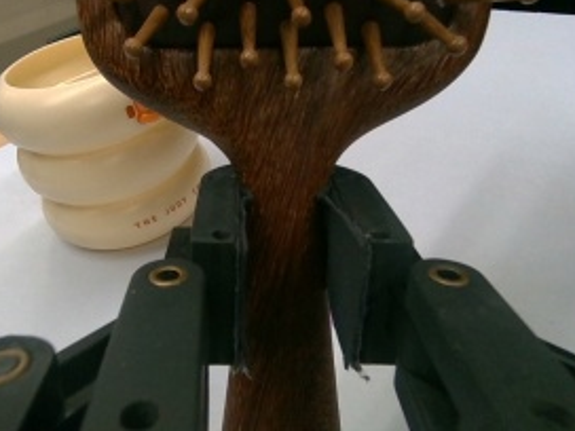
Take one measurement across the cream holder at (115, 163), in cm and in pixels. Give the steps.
True span ≈ 12.3 cm
Edge pixels: (49, 45), (155, 238)
Span in the image = sqrt((155 - 49)^2 + (238 - 45)^2) = 220 px
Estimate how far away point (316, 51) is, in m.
0.084
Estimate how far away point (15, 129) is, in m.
0.214
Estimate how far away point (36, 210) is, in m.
0.304
